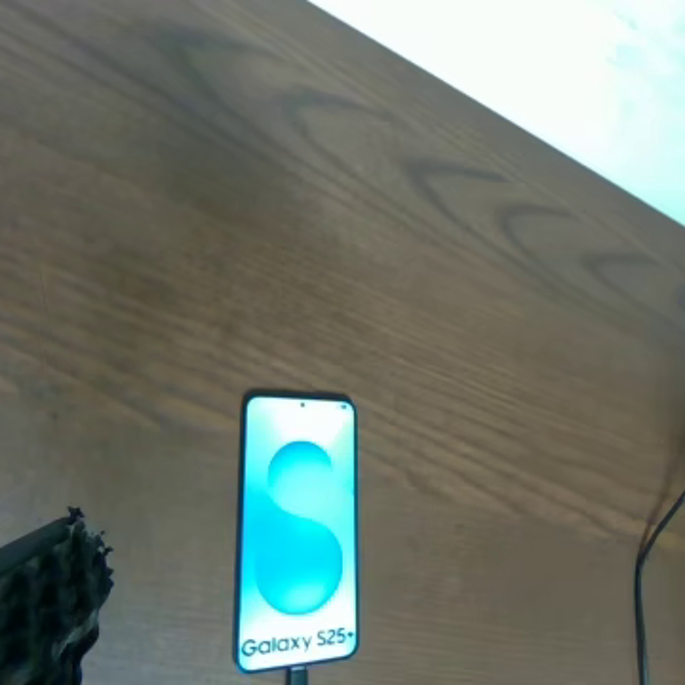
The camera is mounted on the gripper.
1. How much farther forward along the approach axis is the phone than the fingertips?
Roughly 0.199 m.
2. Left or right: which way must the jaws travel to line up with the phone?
Going by the photo, left.
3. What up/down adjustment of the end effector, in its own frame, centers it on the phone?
Just 0.211 m down.
